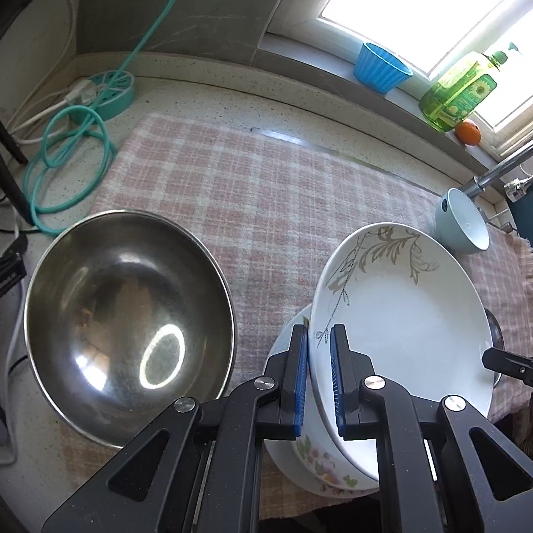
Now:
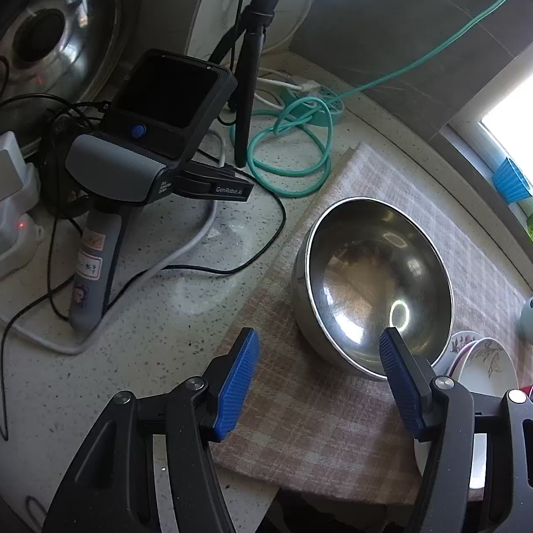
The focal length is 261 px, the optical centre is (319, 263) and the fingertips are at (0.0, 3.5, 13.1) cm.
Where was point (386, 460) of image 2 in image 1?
[272, 478]
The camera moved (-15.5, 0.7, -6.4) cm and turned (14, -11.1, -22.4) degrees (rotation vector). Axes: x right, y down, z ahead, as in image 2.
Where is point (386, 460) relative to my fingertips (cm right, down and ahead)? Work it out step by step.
Match in image 1: (272, 478)
Lens distortion: too large to triangulate
Estimated depth ≈ 19.5 cm
Right of the camera ≈ 6.5 cm
Down from the camera ≈ 19.2 cm
From the fingertips = (right, down, depth) - fingertips = (6.5, 19.2, 19.5) - (0.0, 3.5, 13.1) = (6.5, 15.7, 6.4) cm
Between the fingers? no
